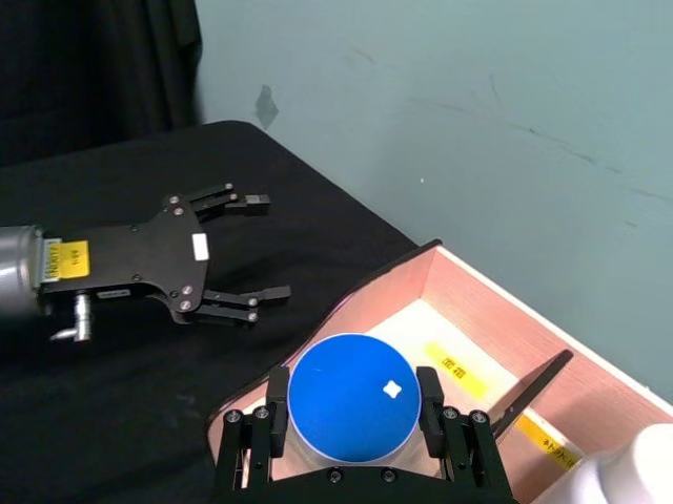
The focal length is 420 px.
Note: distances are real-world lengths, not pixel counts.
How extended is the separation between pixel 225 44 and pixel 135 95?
0.211 m

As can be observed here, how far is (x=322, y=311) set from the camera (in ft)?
1.393

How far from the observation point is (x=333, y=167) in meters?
0.613

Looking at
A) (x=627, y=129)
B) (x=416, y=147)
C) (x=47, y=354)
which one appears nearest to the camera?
(x=627, y=129)

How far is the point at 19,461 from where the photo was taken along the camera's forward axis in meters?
0.294

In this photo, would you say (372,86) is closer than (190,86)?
Yes

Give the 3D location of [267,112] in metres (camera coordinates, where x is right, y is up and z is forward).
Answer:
(-0.112, 0.236, 0.699)

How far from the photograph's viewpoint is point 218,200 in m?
0.301

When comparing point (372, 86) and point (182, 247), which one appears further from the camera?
point (372, 86)

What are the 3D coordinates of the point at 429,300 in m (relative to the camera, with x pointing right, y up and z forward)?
(0.074, -0.038, 0.322)

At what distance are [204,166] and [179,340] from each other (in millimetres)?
320

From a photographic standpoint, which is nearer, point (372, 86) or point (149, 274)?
point (149, 274)

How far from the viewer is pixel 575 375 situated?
24.5cm

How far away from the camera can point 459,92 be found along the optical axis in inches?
15.91

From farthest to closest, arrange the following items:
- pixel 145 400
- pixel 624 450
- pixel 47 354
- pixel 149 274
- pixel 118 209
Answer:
pixel 118 209
pixel 47 354
pixel 145 400
pixel 149 274
pixel 624 450

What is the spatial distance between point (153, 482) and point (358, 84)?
458 mm

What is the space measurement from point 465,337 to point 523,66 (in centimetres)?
23.4

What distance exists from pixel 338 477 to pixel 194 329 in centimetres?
31.7

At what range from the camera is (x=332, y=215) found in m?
0.552

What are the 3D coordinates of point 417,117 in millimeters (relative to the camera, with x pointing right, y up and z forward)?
(93, 149, 455)

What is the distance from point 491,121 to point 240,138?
1.447ft

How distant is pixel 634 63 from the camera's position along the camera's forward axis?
289 millimetres

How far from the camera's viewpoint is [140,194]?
0.550 metres
